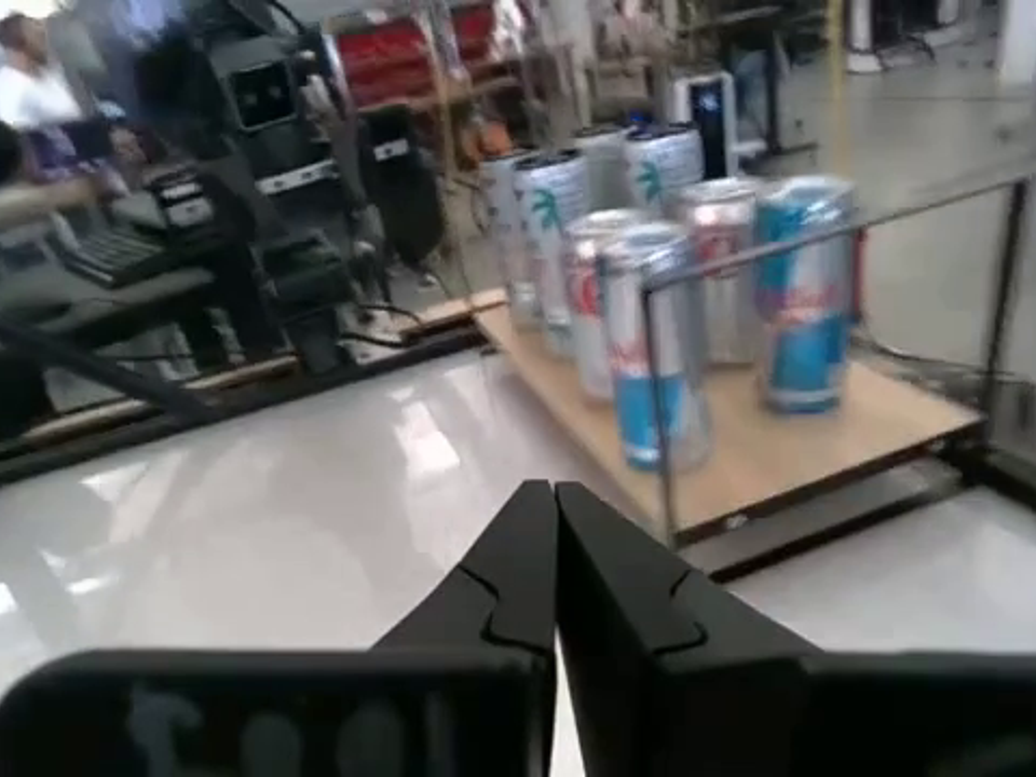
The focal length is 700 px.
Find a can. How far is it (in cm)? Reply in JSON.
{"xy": [648, 249], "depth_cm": 34.8}
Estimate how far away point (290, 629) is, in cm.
41.4
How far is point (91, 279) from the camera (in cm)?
112.7
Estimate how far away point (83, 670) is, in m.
0.034
